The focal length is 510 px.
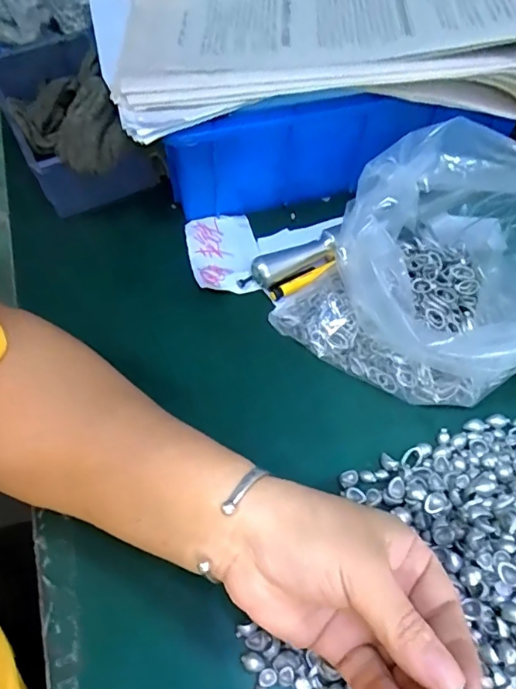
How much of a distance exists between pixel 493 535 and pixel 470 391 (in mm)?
95

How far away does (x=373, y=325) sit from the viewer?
33.9 cm

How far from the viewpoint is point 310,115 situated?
0.364m

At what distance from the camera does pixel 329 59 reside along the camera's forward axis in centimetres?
33.6

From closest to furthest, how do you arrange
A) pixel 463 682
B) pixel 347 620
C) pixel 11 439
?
pixel 463 682
pixel 347 620
pixel 11 439

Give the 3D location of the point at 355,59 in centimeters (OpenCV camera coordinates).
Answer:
(5.8, -16.8, 33.1)

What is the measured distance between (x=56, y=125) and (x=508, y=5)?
0.994 ft

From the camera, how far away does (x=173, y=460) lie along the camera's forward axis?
234mm

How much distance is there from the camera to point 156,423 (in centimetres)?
25.5

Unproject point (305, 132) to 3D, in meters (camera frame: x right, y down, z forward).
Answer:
(0.033, -0.145, 0.378)

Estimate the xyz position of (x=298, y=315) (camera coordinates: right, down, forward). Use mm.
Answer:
(28, -18, 357)

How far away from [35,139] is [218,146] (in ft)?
0.478

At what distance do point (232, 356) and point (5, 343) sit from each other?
0.486 ft

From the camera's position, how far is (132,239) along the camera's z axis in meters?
0.397

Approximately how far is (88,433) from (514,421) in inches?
10.07

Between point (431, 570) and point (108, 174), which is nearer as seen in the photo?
point (431, 570)

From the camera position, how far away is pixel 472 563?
0.254 metres

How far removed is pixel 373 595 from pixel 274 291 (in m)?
0.229

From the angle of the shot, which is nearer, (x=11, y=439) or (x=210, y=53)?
(x=11, y=439)

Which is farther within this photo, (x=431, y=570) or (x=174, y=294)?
(x=174, y=294)

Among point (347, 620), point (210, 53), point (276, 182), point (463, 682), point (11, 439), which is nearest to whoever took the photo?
point (463, 682)

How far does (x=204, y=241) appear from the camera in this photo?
0.398 metres

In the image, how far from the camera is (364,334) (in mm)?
340
